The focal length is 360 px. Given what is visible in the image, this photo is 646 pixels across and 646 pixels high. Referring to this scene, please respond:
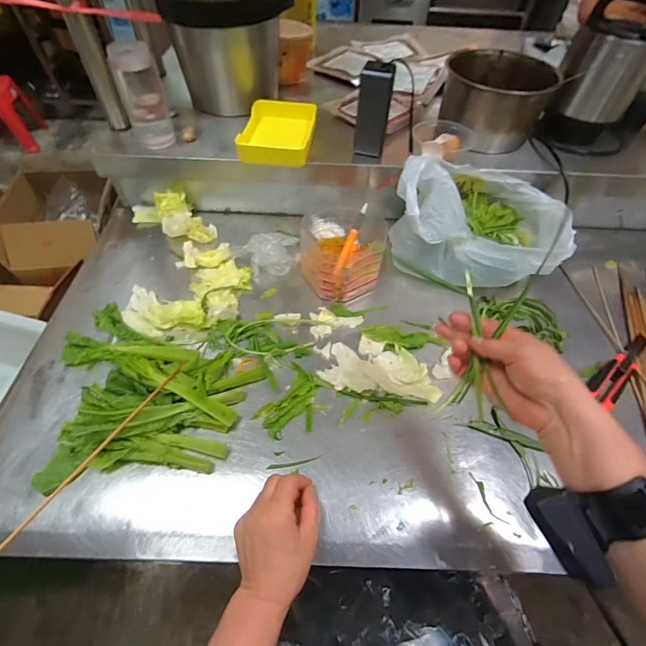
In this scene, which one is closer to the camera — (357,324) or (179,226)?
(357,324)

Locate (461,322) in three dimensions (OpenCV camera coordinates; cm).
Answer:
(14.9, 0.0, 39.4)

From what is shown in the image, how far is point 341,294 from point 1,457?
1.649ft

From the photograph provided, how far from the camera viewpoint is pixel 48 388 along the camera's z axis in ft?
1.657

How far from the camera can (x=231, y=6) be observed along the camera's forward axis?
634mm

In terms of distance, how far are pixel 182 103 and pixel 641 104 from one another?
3.318ft

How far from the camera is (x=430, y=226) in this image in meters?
0.583

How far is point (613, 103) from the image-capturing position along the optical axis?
2.189 ft

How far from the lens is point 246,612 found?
1.069 feet

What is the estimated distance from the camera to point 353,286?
2.006ft

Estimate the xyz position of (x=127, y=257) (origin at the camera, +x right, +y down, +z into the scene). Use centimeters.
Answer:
(-35.8, -12.1, 66.9)

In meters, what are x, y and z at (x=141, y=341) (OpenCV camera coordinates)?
(-0.272, 0.027, 0.545)

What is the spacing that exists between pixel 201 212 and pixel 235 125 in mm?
208

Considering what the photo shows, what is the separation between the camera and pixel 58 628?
0.863 metres

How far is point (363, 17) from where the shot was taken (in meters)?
1.824

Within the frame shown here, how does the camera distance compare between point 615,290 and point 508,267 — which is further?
point 615,290

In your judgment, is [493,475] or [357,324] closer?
[493,475]

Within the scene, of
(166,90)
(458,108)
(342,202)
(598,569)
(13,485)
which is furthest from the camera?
(166,90)

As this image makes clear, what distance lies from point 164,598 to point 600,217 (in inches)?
53.42

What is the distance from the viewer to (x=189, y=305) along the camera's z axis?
572 millimetres

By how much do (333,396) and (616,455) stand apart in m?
0.320

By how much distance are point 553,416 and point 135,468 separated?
460mm

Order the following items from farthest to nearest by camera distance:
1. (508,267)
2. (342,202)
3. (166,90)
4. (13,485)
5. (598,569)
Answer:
(166,90) → (342,202) → (508,267) → (13,485) → (598,569)
